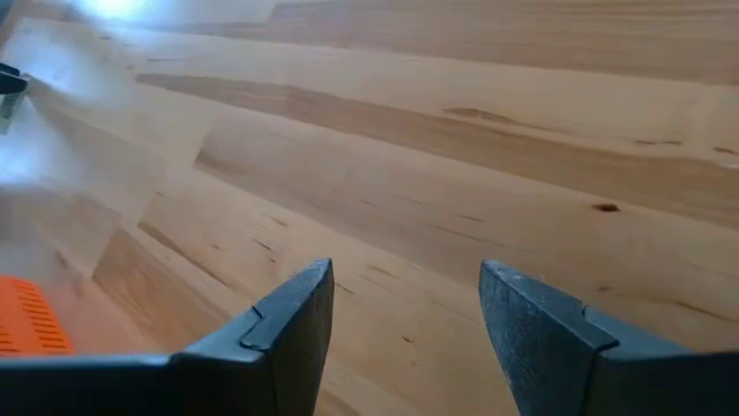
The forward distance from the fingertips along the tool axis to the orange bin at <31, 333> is 7.2 centimeters.
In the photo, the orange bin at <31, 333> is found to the left of the gripper.
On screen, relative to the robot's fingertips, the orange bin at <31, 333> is lower.
